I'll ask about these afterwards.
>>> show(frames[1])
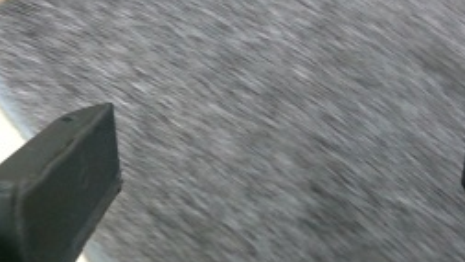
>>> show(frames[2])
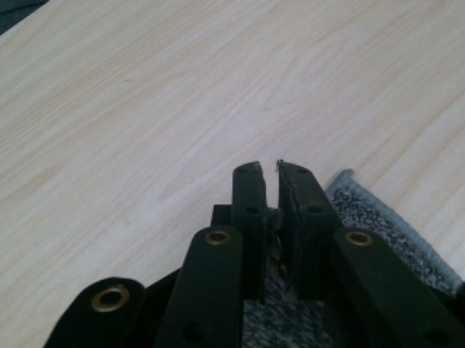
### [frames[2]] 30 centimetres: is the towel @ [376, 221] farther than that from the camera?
no

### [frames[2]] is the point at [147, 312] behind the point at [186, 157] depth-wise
no

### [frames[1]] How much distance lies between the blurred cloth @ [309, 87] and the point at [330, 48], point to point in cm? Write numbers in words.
two centimetres

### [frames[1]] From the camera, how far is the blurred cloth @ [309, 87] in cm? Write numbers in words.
sixteen centimetres

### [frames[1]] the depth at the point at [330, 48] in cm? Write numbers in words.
seventeen centimetres

